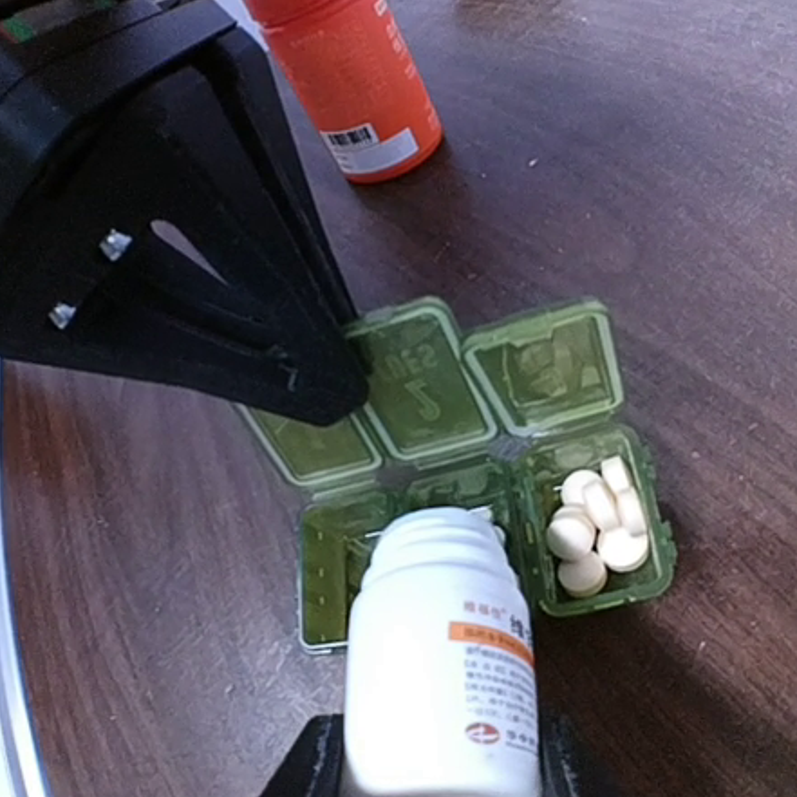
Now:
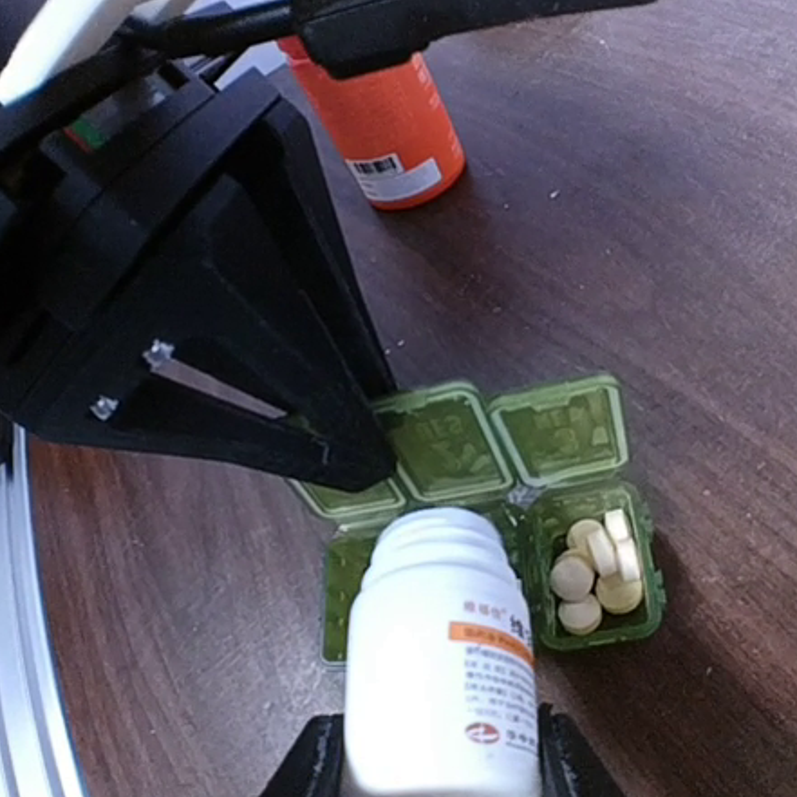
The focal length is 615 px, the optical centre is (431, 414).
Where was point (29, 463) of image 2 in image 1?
[1, 449]
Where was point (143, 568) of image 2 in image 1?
[108, 548]
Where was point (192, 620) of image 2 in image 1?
[154, 601]
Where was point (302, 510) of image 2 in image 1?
[269, 482]
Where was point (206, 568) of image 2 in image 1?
[170, 546]
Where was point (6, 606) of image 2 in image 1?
out of view
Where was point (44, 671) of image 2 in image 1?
[8, 657]
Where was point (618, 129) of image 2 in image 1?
[599, 99]
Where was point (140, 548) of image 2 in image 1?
[105, 528]
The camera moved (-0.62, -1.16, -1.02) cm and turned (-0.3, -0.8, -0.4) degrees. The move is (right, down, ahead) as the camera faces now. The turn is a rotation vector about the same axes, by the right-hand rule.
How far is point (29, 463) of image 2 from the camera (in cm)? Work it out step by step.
In image 1: (1, 449)
Lens distortion: too large to triangulate
Depth ≈ 28.6 cm
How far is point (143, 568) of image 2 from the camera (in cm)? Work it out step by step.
In image 1: (108, 548)
Lens distortion: too large to triangulate
Depth ≈ 21.6 cm
